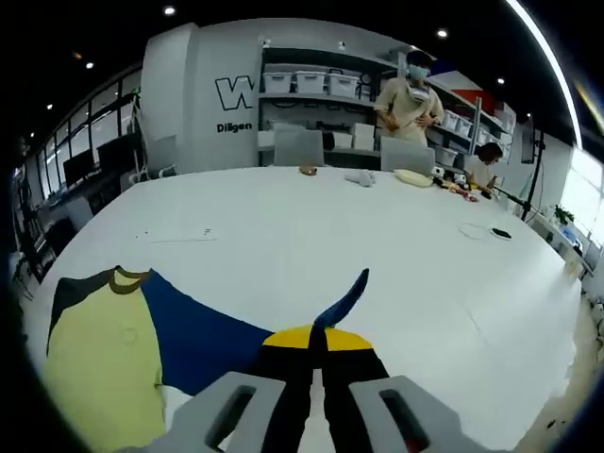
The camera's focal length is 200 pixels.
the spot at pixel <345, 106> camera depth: 220.0cm
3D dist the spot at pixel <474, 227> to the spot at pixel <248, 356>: 77.5cm
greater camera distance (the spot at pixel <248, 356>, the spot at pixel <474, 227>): the spot at pixel <474, 227>
